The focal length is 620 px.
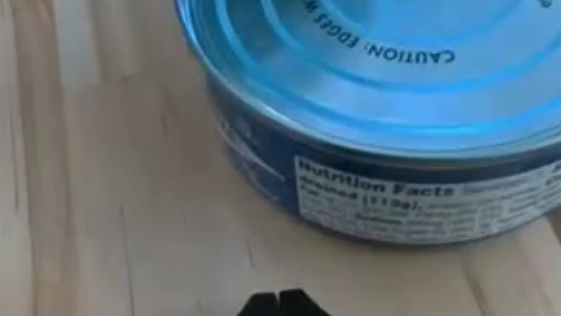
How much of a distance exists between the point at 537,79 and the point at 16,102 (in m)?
0.104

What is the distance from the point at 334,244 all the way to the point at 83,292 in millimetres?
47

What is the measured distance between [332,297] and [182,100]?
54 millimetres

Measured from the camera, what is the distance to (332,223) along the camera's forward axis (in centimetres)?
10.8

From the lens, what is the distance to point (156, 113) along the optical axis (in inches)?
5.23

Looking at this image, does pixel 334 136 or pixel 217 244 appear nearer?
pixel 334 136

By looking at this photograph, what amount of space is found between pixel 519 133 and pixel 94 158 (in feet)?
0.266

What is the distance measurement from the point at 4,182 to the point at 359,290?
2.95 inches

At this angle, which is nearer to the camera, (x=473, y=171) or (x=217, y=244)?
(x=473, y=171)

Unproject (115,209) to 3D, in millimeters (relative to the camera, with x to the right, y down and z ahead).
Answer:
(-33, 10, 121)

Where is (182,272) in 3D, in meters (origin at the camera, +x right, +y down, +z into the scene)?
(-0.018, 0.021, 0.113)

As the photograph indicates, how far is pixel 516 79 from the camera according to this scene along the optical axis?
94 mm

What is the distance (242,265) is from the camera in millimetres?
113

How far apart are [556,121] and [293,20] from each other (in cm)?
4.1

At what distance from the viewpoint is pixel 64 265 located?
4.50 inches

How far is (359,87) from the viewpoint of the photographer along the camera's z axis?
9.5cm

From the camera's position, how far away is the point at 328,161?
0.309 feet

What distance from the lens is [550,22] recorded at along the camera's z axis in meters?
0.098

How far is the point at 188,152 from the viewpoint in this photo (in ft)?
0.417

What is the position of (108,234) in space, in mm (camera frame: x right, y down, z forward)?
(-34, 15, 118)
